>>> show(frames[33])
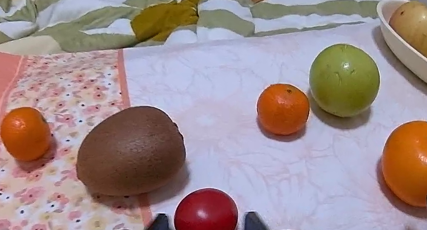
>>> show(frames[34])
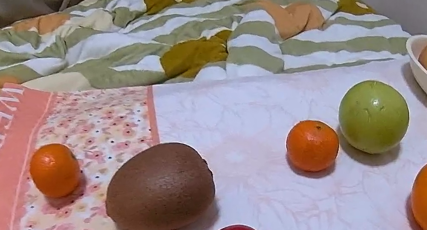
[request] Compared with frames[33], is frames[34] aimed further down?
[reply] no
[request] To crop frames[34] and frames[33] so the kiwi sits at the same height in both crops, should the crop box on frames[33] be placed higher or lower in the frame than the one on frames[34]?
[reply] higher
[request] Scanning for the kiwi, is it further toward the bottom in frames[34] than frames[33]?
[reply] yes
